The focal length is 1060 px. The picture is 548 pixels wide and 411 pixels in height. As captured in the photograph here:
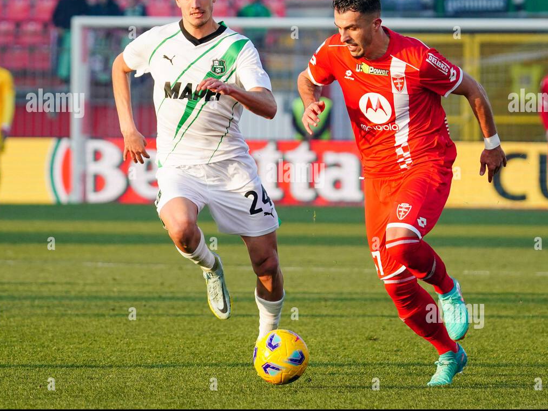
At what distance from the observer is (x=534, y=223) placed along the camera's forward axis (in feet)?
53.1

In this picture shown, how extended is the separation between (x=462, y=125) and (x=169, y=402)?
14.7m

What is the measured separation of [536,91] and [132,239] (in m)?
10.1

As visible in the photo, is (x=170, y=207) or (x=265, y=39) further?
(x=265, y=39)

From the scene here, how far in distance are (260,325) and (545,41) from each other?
601 inches

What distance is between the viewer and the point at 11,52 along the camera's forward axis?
20.5 metres

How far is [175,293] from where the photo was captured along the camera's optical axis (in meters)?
8.91

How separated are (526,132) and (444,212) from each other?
2.13 meters

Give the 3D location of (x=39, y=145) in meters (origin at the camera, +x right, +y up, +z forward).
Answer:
(-4.06, 1.04, 18.45)

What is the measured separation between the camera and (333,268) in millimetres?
10697

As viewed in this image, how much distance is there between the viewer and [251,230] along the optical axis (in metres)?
6.04

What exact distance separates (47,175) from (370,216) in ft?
43.8

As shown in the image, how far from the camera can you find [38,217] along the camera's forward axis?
53.3ft

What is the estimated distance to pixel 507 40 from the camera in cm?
1973

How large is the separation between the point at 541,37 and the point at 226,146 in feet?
49.4

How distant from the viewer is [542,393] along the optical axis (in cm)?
518

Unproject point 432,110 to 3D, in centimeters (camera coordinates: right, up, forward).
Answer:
(88, 53, 586)

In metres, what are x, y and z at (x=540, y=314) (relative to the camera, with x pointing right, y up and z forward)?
(1.99, -0.82, 7.92)

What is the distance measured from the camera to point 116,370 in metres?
5.67
